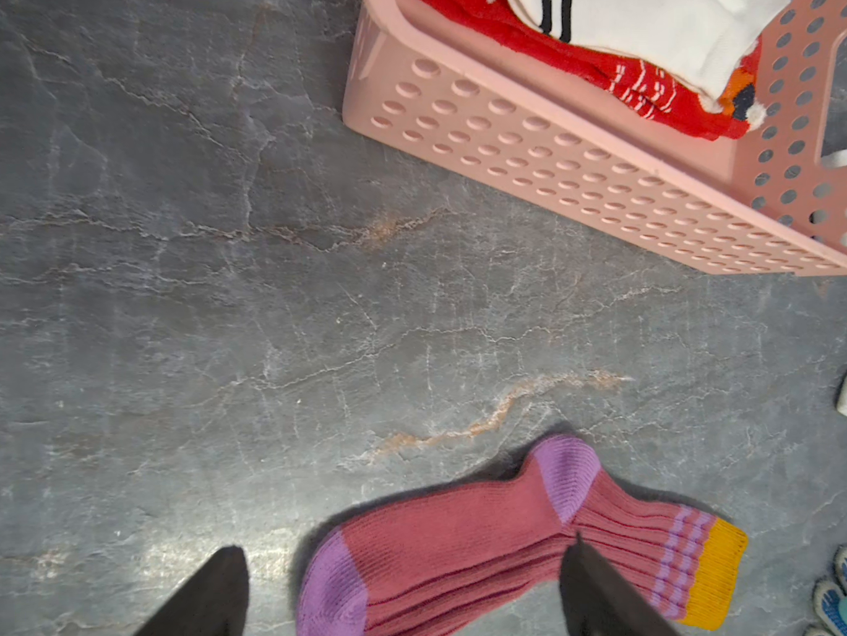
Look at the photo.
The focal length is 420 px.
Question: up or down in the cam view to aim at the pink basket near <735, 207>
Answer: up

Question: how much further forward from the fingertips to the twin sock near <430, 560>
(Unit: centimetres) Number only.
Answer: 8.1

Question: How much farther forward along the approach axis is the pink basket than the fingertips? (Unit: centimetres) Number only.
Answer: 11.5

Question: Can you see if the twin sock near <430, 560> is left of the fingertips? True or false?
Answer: false

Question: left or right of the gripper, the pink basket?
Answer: right

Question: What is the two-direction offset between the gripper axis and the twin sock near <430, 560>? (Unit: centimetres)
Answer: right by 1.8; down by 10.7

